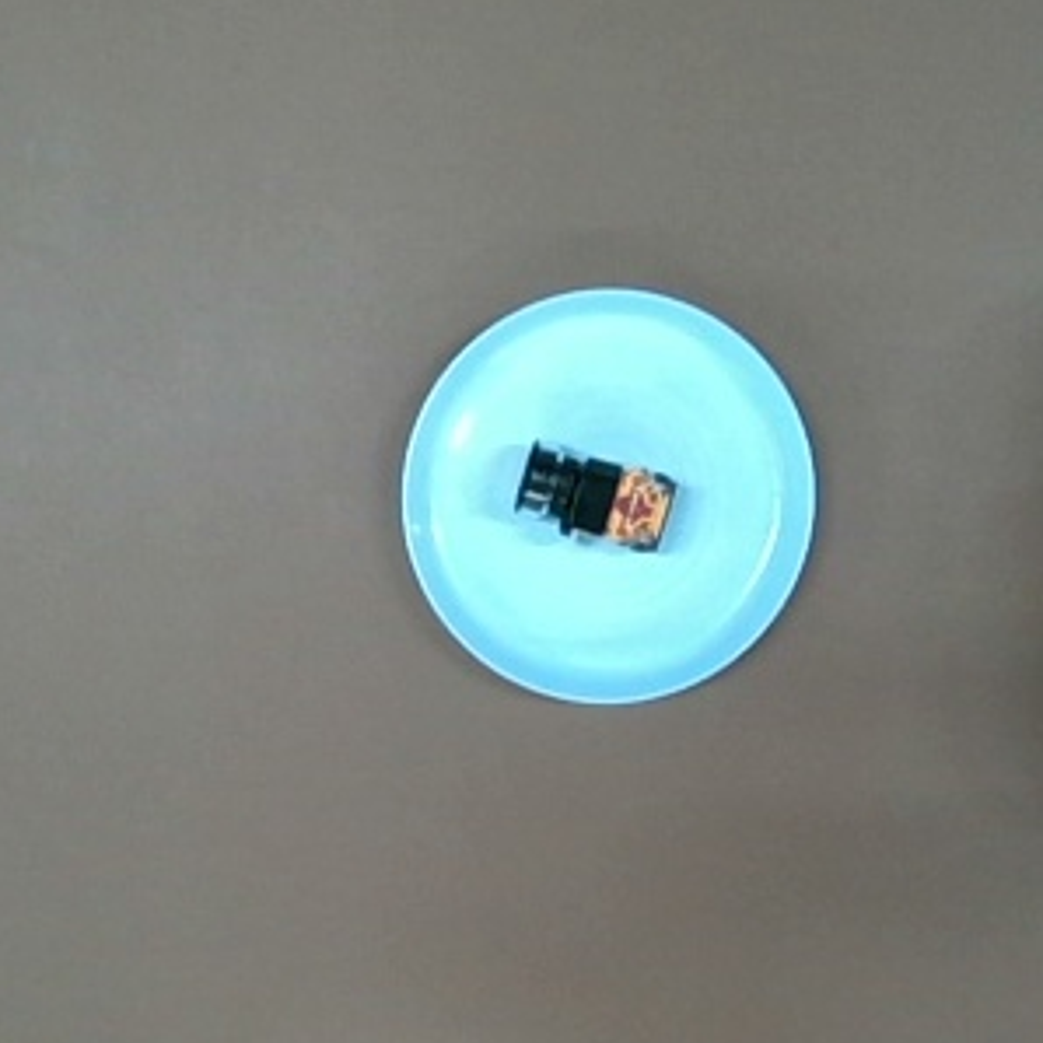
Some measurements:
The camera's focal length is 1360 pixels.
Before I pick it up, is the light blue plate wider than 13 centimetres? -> Yep.
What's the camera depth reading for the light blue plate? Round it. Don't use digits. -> Sixty-two centimetres.
